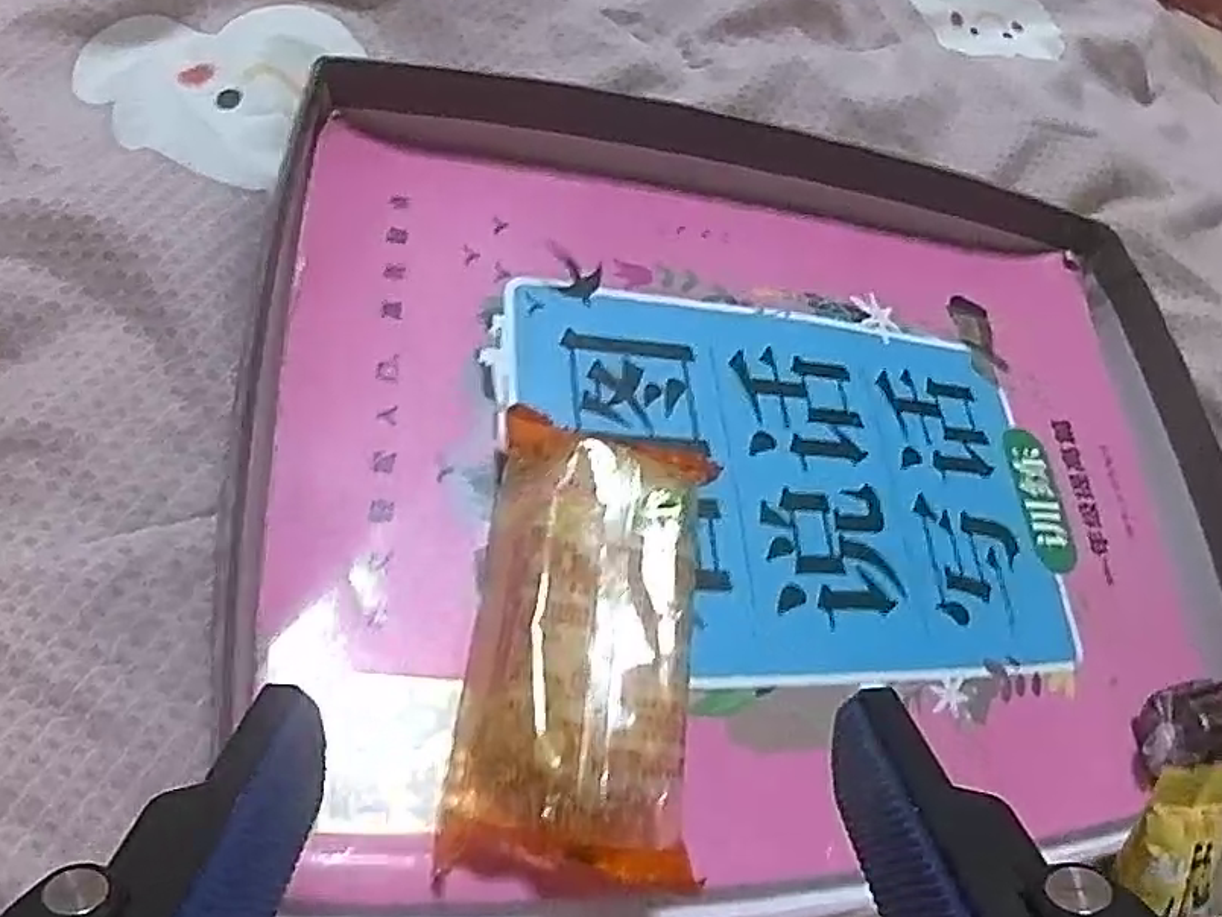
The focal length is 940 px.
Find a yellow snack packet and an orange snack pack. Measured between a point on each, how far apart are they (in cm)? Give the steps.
Yellow snack packet: at (1168, 863), depth ≈ 16.5 cm
Orange snack pack: at (576, 683), depth ≈ 17.8 cm
Offset in the image plane ≈ 13.8 cm
Depth offset = 17.8 - 16.5 = 1.3 cm
Total distance = √(offset in the image plane² + depth offset²) = √(13.8² + 1.3²) = 13.9 cm
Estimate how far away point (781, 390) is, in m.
0.264
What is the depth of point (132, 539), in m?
0.186
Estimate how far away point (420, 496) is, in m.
0.215
